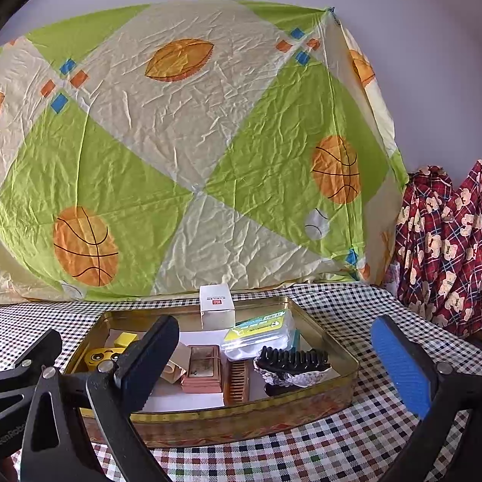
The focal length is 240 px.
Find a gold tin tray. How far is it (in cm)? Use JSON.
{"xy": [261, 417], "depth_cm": 15.3}
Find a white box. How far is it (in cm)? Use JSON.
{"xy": [217, 307], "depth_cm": 26.8}
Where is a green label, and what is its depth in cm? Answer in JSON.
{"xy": [270, 322], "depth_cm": 24.6}
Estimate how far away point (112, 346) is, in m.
0.251
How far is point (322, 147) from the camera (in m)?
0.487
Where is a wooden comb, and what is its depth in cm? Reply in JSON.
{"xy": [236, 391], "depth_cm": 19.7}
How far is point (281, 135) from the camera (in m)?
0.449
